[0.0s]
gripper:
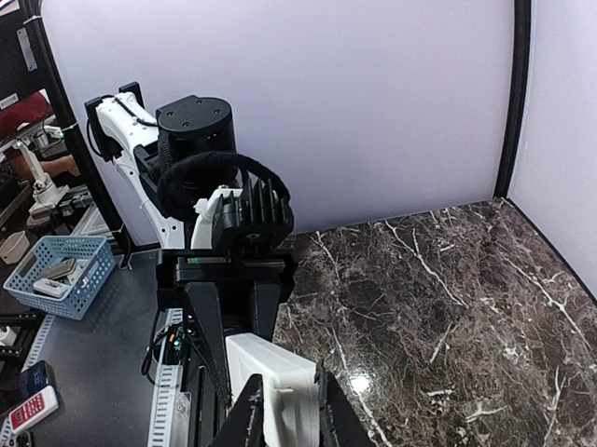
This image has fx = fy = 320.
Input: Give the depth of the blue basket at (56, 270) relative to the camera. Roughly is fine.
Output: The depth is 674 mm.
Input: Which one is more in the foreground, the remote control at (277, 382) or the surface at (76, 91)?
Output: The remote control at (277, 382), it seems.
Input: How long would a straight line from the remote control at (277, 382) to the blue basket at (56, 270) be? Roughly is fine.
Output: Around 839 mm, point to point.
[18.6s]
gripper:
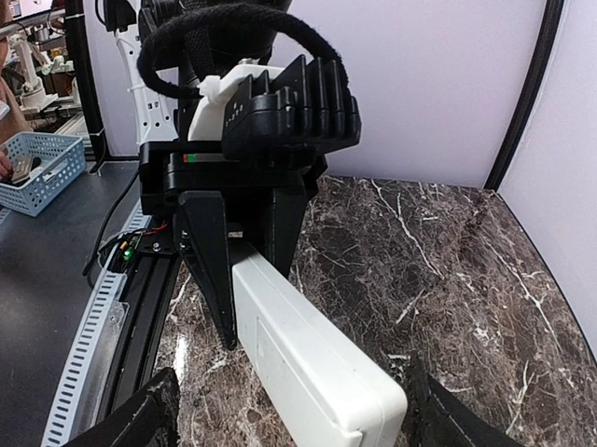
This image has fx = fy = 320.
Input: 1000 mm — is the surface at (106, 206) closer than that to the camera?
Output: yes
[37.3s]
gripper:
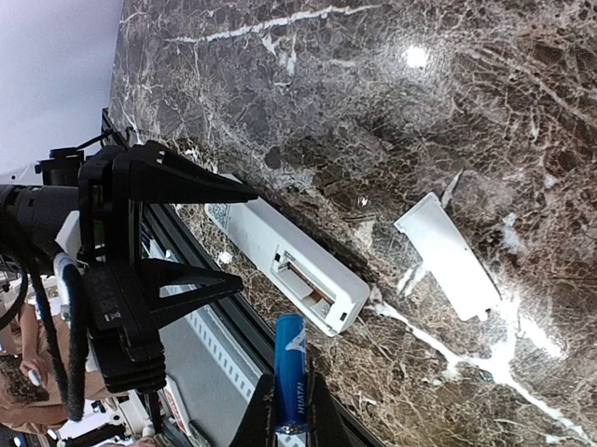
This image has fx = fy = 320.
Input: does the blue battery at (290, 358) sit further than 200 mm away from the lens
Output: no
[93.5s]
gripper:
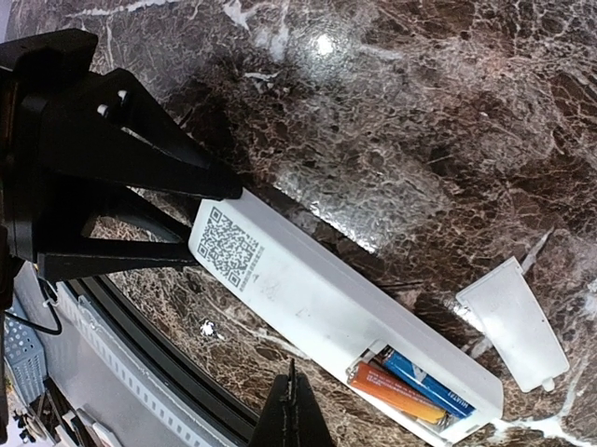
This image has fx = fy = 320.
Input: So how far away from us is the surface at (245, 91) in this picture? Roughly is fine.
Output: The depth is 128 mm.
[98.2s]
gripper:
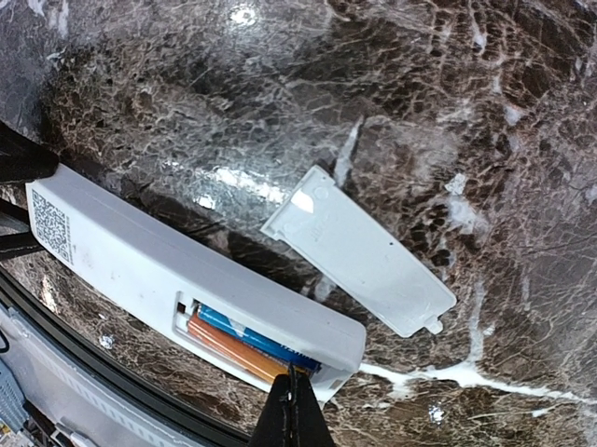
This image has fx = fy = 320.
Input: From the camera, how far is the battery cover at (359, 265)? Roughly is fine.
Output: Close to 95 mm.
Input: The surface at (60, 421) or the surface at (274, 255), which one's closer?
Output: The surface at (274, 255), it seems.
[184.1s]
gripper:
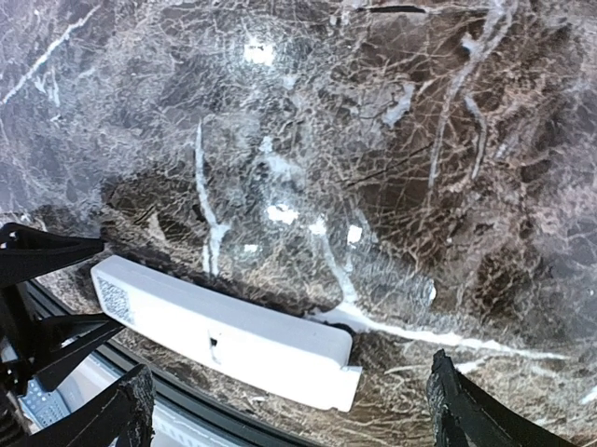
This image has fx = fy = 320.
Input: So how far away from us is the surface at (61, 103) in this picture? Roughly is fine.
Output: The surface at (61, 103) sits about 156 mm away.
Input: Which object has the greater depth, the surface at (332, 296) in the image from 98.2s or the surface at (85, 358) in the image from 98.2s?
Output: The surface at (85, 358) in the image from 98.2s is further away.
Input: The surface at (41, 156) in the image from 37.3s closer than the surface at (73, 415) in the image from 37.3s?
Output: no
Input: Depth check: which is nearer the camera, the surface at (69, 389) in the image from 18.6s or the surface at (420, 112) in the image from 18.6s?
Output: The surface at (69, 389) in the image from 18.6s, I think.
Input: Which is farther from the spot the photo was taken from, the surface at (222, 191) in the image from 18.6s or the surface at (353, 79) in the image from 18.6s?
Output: It's the surface at (353, 79) in the image from 18.6s.
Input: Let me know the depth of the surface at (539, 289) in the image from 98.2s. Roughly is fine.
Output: Somewhere near 80 mm.
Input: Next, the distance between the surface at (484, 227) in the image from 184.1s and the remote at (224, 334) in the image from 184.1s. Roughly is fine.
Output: About 109 mm apart.
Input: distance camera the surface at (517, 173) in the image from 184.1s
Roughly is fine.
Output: That's 83 mm.
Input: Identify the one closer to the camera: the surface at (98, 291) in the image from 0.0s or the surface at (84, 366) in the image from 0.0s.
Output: The surface at (84, 366) in the image from 0.0s, it seems.
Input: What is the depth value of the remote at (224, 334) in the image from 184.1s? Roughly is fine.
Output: I'd say 128 mm.
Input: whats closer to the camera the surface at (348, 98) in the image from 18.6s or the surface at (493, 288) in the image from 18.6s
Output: It's the surface at (348, 98) in the image from 18.6s.
